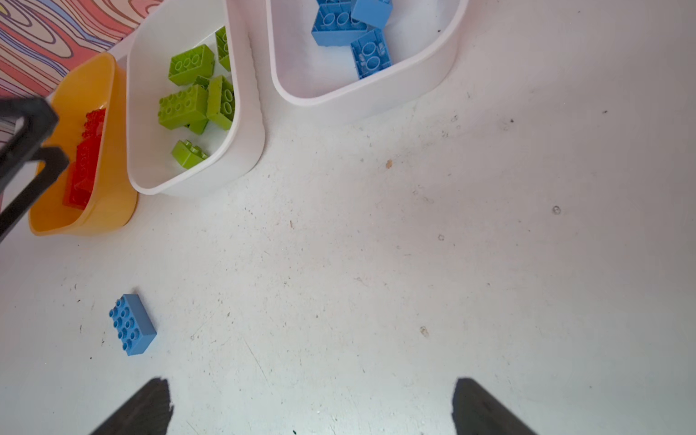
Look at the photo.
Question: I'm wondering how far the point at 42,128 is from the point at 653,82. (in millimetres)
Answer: Roughly 400 millimetres in a straight line.

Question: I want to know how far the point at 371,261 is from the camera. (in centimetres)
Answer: About 27.3 centimetres from the camera.

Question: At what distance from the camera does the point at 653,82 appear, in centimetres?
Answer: I'd say 23.8 centimetres.

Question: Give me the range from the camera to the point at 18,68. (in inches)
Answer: Roughly 21.7 inches.

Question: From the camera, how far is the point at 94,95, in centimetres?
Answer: The depth is 45.4 centimetres.

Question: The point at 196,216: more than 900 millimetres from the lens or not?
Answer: No

